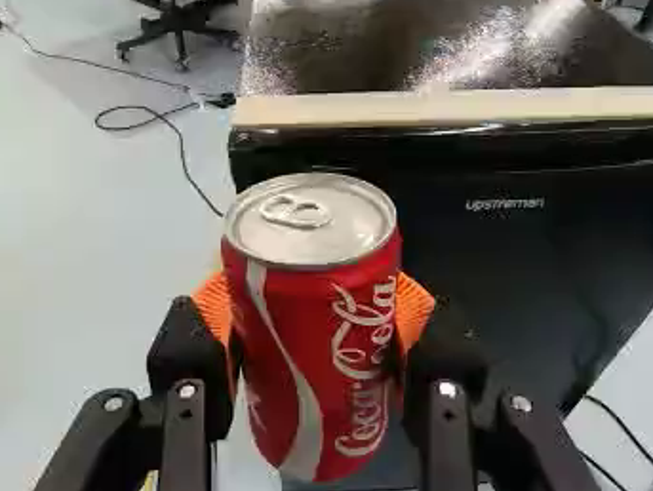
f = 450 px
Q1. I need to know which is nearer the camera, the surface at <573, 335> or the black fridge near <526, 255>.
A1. That would be the black fridge near <526, 255>.

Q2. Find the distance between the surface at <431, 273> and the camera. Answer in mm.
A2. I'd estimate 472 mm.

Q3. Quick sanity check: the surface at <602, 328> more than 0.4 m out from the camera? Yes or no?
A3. Yes

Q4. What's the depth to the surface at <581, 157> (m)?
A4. The depth is 0.389 m.

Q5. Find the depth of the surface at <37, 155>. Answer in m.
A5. It's about 1.682 m away.

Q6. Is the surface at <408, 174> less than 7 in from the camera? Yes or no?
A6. No

